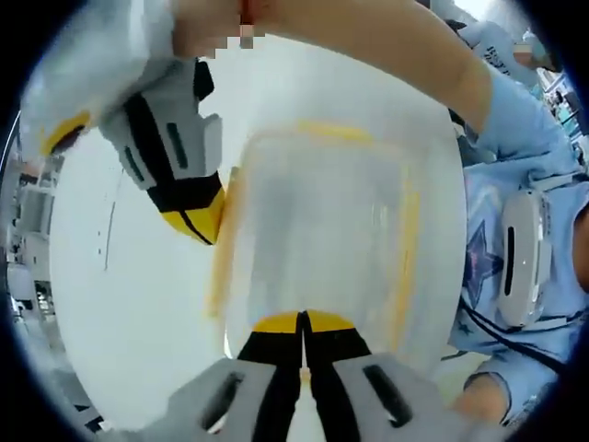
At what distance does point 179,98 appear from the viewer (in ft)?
0.203

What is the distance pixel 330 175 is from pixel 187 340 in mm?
272

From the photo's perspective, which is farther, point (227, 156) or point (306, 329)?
point (227, 156)

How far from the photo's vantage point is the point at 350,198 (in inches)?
8.02

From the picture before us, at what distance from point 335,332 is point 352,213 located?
14.3 centimetres

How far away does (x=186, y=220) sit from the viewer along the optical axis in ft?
0.389

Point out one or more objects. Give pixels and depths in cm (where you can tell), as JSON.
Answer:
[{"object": "bench", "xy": [138, 305]}, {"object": "yellow latch", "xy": [218, 267], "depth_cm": 19.7}, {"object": "storage box", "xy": [317, 230], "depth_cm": 20.0}]

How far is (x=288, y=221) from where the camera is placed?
0.663 feet

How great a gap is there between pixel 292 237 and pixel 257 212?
4.6 cm

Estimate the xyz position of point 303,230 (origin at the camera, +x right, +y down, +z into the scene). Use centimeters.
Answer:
(0.4, 1.1, 20.0)

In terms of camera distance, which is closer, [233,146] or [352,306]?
[352,306]

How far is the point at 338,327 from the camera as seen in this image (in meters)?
0.081

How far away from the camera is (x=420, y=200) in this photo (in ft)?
0.661

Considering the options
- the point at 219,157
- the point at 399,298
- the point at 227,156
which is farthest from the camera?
the point at 227,156

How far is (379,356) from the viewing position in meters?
0.055

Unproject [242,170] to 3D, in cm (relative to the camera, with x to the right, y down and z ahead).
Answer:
(-6.6, -5.7, 21.3)

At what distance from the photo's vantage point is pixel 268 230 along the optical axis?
0.201m

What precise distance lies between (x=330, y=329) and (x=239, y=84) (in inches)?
12.79
